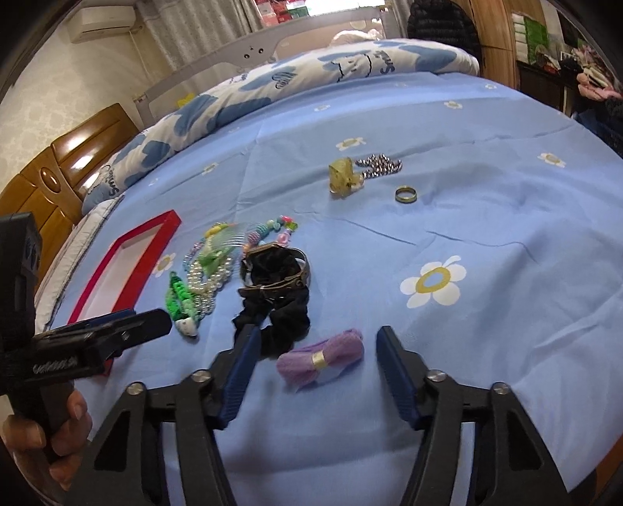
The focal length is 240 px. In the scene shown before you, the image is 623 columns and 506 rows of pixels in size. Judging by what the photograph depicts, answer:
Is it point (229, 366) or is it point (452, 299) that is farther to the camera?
point (452, 299)

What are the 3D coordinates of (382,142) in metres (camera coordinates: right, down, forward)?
(0.102, -0.191, 0.322)

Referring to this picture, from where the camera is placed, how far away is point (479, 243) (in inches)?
5.98

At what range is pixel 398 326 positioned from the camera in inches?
5.38

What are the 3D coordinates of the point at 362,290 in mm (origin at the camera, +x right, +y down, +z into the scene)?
(32, 16, 166)

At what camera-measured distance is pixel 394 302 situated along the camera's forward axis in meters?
0.150

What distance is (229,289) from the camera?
211 millimetres

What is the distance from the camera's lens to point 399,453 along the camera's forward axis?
90 millimetres

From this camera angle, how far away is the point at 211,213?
329mm

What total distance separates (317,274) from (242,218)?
5.95 inches

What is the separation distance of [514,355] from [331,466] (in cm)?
12.1

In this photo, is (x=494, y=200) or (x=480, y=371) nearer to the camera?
(x=480, y=371)

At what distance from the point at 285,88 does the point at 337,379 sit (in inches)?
35.59

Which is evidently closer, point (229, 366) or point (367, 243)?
point (229, 366)

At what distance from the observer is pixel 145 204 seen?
0.508 m

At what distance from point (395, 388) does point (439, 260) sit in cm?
10.7

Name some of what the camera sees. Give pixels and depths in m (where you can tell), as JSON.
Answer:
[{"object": "folded blue-and-white quilt", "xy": [272, 81], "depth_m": 0.676}, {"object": "yellow clip", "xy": [344, 177], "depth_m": 0.245}, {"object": "purple hair tie", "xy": [321, 359]}, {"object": "ring", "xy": [405, 194]}, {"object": "wooden headboard", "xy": [58, 163]}, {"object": "silver bead chain", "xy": [380, 163]}]

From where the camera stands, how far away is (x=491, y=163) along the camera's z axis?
0.721 ft
